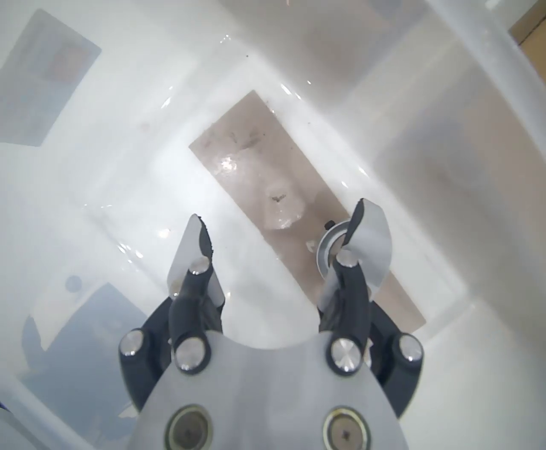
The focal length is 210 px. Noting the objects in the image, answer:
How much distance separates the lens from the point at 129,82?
0.441 ft

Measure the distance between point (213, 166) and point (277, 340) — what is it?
141 mm

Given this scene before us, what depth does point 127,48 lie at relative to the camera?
0.131 m

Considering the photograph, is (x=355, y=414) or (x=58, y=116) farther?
(x=58, y=116)

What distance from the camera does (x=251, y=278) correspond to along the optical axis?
0.152 metres

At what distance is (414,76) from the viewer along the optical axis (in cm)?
12.7

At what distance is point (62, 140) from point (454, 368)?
14.32 inches

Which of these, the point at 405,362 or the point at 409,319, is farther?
the point at 409,319

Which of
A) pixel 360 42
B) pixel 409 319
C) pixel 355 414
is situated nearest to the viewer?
pixel 355 414

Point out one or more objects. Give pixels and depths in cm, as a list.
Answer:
- brown mat (238,141): 13.7 cm

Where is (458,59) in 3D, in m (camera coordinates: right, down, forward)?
(0.124, -0.105, 0.124)

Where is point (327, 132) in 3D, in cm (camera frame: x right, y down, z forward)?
(3.6, -5.5, 13.3)

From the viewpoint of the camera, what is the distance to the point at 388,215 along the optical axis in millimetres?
139

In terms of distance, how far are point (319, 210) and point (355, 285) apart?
0.239ft

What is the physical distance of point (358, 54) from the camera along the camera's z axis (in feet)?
0.413

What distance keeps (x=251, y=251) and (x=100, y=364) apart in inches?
7.15

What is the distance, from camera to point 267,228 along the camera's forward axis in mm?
145

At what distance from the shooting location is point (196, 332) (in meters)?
0.062
